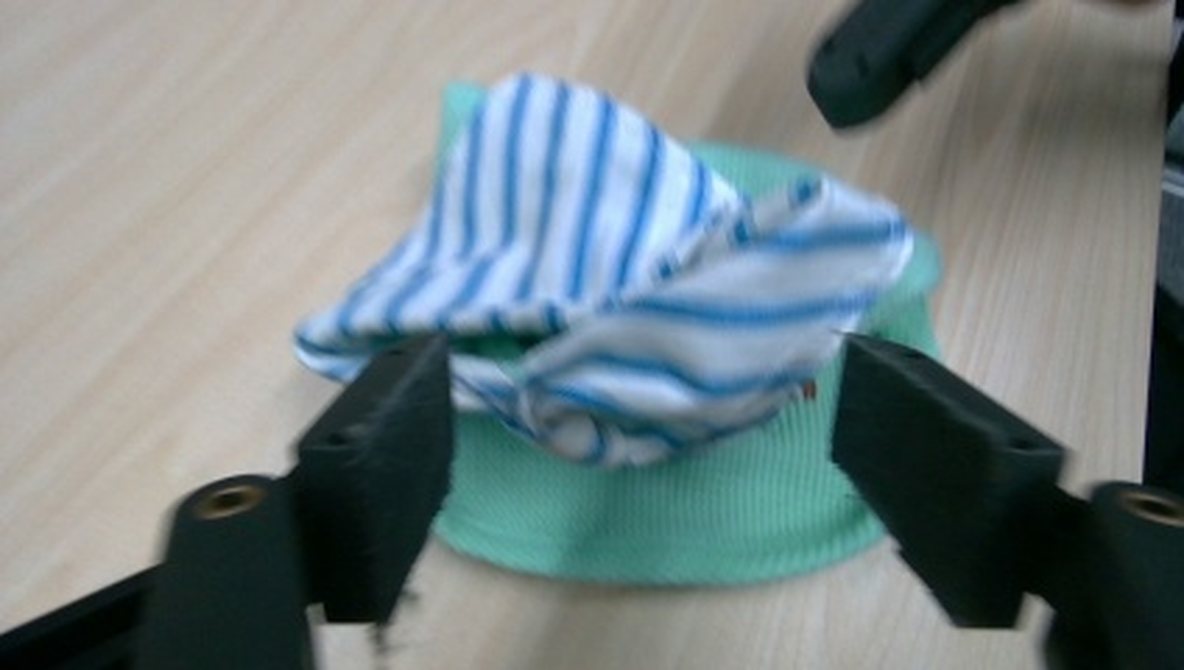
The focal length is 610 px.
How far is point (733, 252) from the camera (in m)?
0.12
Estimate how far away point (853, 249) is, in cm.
11.5
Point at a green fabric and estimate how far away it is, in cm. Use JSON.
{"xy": [746, 512], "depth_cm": 16.7}
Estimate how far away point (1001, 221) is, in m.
0.22
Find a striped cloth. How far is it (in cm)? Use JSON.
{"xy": [685, 294], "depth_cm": 12.3}
